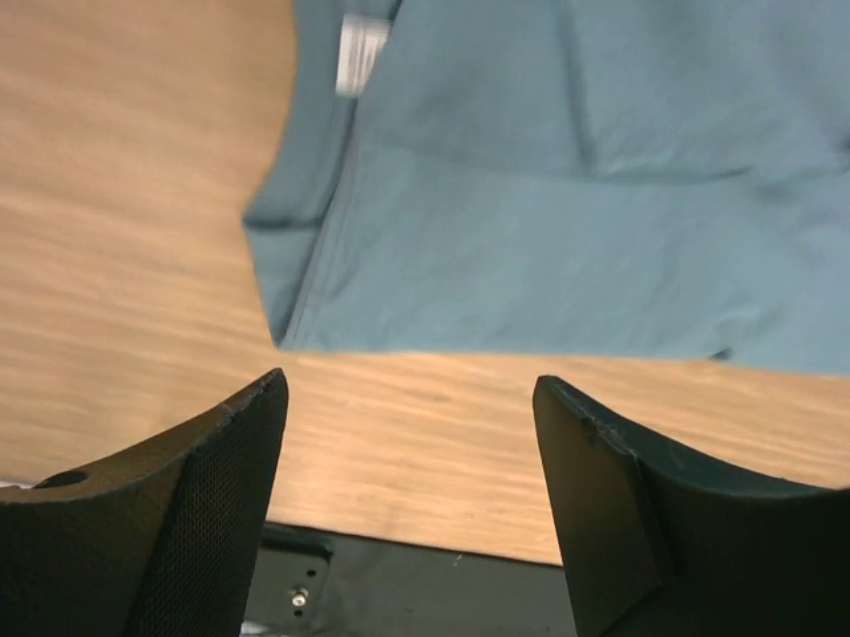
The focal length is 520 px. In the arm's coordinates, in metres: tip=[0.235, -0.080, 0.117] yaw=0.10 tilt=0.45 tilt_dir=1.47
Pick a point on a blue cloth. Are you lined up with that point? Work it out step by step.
Blue cloth: at (612, 178)
Spot straight below the gripper: (394, 261)
Error right in the picture ≈ 0.101 m
Error up in the picture ≈ 0.038 m
Picture right, in the arm's axes = (cos(yaw), sin(yaw)) = (cos(0.10), sin(0.10)) = (0.995, 0.100)
Picture up, in the arm's axes = (-sin(yaw), cos(yaw)) = (-0.100, 0.995)
Move = error right × picture right + error up × picture up = 0.101 × (0.995, 0.100) + 0.038 × (-0.100, 0.995) = (0.097, 0.048) m
Goal = tip + move = (0.235, -0.080) + (0.097, 0.048) = (0.332, -0.032) m
Length of the move = √(0.097² + 0.048²) = 0.108 m
Lined up (within 0.02 m)? 0.108 ≥ 0.02, so no
